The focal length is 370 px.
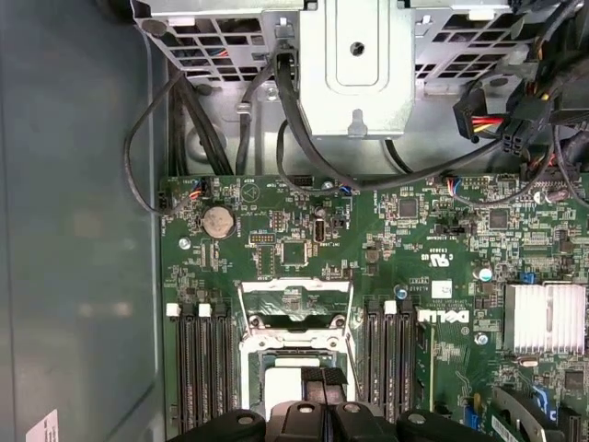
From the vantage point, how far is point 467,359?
9.38 inches

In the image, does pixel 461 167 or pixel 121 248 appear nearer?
pixel 121 248

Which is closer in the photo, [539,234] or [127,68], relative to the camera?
[127,68]

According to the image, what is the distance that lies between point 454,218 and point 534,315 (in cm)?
7.7

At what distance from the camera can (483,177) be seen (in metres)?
0.23

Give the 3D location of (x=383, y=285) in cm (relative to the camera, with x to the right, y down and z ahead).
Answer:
(5.9, 3.9, 23.8)

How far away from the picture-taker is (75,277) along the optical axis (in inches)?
6.19

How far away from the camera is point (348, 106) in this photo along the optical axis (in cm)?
15.3

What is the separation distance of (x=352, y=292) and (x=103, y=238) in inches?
5.76

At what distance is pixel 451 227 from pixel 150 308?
0.643 feet

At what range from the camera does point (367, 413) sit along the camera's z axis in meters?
0.10

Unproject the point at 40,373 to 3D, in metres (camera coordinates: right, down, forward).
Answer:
(-0.095, 0.055, 0.136)

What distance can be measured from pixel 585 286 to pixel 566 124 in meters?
0.11

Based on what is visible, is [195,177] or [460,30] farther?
[195,177]

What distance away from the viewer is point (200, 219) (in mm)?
232

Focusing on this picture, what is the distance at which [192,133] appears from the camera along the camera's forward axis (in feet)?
0.83

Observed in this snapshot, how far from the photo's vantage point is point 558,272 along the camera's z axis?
0.23m

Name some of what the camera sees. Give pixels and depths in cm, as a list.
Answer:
- thin silvery cpu cover (294,284): 23.4 cm
